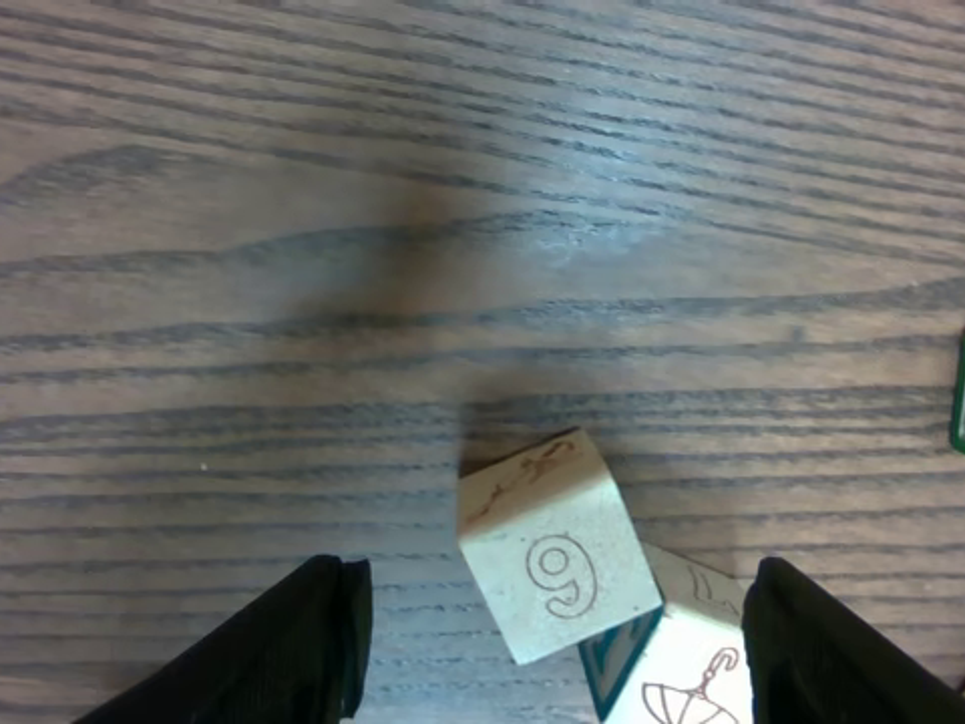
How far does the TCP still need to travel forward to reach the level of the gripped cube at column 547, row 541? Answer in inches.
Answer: 0.8 in.
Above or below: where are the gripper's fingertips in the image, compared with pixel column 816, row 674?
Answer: Above.
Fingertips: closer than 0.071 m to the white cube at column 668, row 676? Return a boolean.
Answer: True
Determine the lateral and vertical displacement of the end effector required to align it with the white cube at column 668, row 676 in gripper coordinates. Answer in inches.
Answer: Right 1.1 in / down 1.5 in.
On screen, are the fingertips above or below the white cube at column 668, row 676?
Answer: Above.
